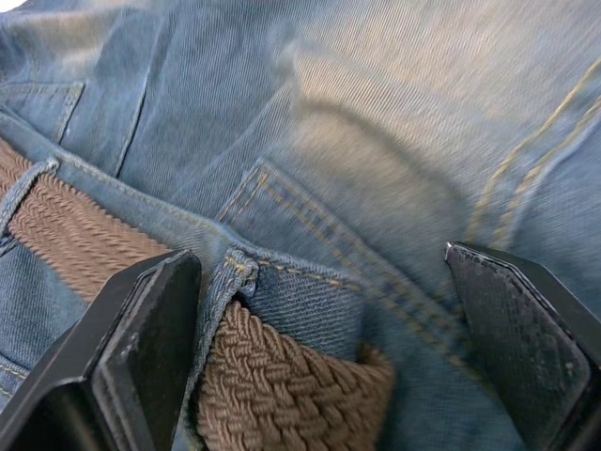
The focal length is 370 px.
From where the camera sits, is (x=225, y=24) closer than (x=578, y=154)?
No

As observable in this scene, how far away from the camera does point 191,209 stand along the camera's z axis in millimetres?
123

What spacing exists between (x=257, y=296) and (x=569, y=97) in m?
0.10

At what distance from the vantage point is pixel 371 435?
0.07 metres

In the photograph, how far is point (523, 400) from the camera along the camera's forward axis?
0.07 metres

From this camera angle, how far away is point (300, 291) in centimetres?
9.0

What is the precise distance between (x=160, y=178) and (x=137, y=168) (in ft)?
0.04

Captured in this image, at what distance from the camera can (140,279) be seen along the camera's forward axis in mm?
75

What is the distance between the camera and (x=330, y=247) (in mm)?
105

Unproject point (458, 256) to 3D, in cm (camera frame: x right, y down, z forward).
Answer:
(3.9, 0.8, 9.1)

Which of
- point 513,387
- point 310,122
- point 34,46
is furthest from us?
point 34,46

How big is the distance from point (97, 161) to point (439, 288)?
0.13 meters

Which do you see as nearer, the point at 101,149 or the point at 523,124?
the point at 523,124

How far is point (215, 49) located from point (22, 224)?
9.3 centimetres

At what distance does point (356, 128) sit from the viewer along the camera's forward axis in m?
0.11

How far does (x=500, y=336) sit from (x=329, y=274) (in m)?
0.04

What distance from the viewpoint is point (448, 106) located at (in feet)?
0.34

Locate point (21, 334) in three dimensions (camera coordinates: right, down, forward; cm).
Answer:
(-8.8, 3.6, 11.6)

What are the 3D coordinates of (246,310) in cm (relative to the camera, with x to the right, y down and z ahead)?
(-1.2, 2.1, 8.7)

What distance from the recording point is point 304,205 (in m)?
0.11

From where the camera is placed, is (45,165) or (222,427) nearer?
(222,427)

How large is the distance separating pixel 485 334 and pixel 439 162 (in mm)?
45

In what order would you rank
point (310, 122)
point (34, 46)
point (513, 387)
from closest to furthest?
point (513, 387) → point (310, 122) → point (34, 46)
